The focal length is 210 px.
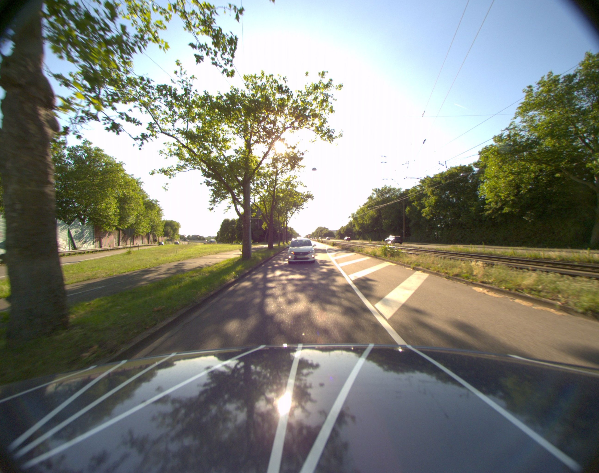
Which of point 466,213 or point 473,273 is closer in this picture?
point 473,273

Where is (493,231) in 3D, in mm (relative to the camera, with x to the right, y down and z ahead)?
(28043, -1008, 30611)

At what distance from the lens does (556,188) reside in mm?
22746

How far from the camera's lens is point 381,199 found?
65.2 m

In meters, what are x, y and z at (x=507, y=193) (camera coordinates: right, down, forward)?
(23.51, -5.17, 23.88)

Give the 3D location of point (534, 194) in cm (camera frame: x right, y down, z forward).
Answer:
(2670, -511, 2399)

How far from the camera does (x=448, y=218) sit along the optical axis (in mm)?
38923

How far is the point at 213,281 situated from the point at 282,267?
4.80 meters

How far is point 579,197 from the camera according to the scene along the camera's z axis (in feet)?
70.0

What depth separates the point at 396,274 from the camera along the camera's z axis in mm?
8843

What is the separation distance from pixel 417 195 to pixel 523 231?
28272 millimetres

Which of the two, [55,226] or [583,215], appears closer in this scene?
[583,215]

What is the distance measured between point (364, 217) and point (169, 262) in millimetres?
72318

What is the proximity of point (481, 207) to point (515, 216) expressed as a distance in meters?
4.69

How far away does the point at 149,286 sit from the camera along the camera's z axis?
8325 mm

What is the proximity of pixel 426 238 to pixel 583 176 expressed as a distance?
22.7 m

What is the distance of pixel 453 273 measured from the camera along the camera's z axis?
7.80m

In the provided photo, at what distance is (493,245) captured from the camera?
100 feet

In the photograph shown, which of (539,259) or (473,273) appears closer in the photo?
(473,273)

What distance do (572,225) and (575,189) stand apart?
3683mm

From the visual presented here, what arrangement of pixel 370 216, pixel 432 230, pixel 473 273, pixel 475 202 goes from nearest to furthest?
pixel 473 273, pixel 475 202, pixel 432 230, pixel 370 216

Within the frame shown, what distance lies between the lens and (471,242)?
34.7m

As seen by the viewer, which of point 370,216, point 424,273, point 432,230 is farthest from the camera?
point 370,216
